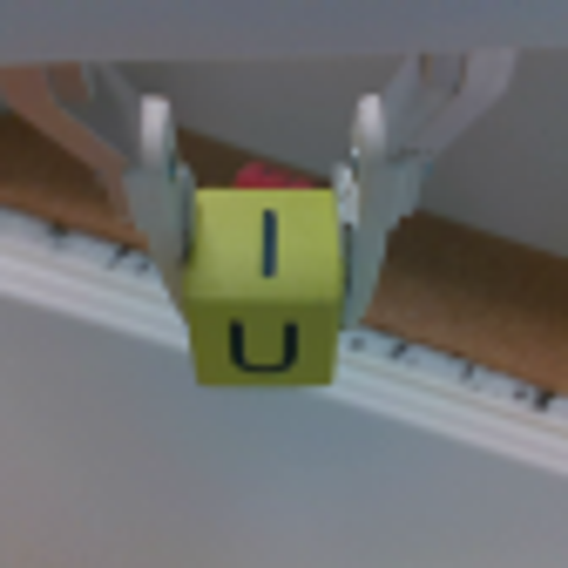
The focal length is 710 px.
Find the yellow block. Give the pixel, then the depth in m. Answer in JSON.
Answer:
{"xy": [273, 287], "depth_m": 0.169}

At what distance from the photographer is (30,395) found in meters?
0.258

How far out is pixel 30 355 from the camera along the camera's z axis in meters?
0.264

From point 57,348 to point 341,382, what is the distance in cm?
10.8

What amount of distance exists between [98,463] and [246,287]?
116 mm

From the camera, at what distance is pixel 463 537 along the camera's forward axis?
0.256 metres

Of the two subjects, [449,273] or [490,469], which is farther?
[449,273]

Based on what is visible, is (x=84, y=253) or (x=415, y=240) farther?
(x=415, y=240)

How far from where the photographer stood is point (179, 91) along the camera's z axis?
0.541 meters

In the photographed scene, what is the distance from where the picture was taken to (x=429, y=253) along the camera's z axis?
1.487 feet

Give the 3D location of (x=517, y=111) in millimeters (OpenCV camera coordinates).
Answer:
(163, -125, 515)

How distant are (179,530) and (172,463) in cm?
2.3

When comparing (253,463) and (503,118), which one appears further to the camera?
(503,118)

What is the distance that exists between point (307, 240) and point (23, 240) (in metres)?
0.155

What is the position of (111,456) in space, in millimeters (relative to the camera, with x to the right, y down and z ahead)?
(-63, 60, 251)

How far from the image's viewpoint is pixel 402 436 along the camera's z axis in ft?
0.878

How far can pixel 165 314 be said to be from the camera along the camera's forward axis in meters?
0.275

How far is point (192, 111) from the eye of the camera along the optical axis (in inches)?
21.61
